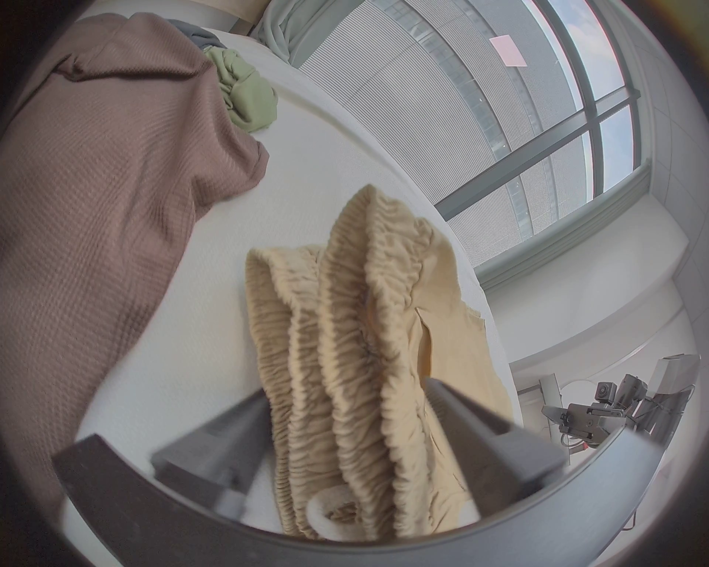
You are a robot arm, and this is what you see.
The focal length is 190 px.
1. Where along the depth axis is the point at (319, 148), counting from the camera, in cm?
It's roughly 22.7 centimetres from the lens.
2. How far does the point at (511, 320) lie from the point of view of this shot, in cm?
About 149.6 centimetres from the camera.
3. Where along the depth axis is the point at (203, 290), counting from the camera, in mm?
The depth is 72 millimetres.
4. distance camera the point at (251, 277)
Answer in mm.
I'd say 78 millimetres.
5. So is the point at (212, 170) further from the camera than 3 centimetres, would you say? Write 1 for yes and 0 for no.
1
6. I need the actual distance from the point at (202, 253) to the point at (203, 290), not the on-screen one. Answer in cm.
Approximately 1.9 centimetres.
